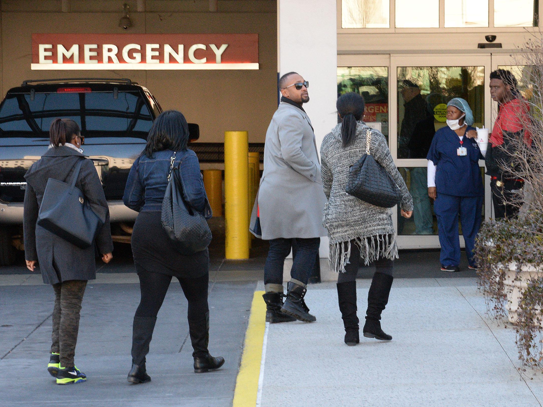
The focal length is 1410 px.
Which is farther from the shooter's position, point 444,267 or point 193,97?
point 193,97

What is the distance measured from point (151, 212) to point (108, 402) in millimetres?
1140

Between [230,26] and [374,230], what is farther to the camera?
[230,26]

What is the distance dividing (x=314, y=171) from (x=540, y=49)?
77.4 inches

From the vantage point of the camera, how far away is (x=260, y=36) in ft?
96.4

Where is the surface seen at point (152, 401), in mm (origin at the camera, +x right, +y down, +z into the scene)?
(-675, 1125, 8047)

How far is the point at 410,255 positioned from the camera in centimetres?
1747

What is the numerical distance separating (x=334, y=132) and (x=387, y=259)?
3.19ft

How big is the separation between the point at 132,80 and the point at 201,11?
2033 mm

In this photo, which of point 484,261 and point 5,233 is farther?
point 5,233

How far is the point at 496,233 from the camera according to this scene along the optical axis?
10.4 m

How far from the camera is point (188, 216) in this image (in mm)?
8086

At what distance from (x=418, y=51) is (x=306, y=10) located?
312 centimetres

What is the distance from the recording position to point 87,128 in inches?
626

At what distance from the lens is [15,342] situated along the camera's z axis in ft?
35.1

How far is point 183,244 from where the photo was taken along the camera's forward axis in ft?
26.6

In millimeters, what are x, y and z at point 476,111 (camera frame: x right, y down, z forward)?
(2516, -1123, 17328)

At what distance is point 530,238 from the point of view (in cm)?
955

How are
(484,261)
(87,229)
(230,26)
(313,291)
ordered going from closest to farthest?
(87,229)
(484,261)
(313,291)
(230,26)

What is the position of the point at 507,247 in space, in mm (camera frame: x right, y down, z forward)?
(1661, 313, 9961)

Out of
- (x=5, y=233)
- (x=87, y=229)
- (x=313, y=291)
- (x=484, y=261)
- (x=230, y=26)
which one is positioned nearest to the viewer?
(x=87, y=229)

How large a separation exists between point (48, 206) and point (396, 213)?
9.20 metres

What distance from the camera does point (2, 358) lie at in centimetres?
988
